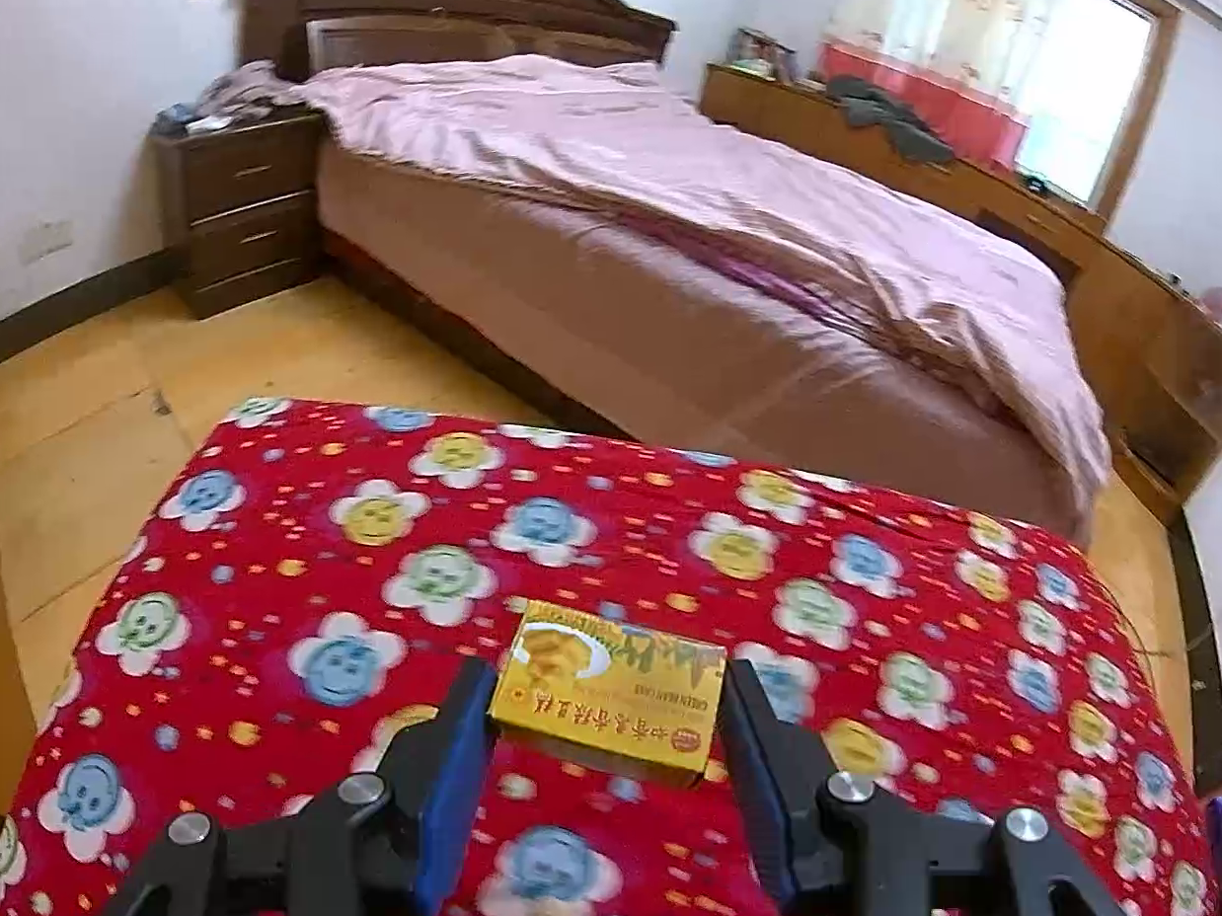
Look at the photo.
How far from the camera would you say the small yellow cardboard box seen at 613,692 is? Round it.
11 cm
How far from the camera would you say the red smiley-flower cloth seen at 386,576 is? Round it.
23 cm
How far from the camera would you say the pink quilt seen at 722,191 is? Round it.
96 cm
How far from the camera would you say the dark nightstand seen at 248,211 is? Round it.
123 cm
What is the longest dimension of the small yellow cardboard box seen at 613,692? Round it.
4 cm
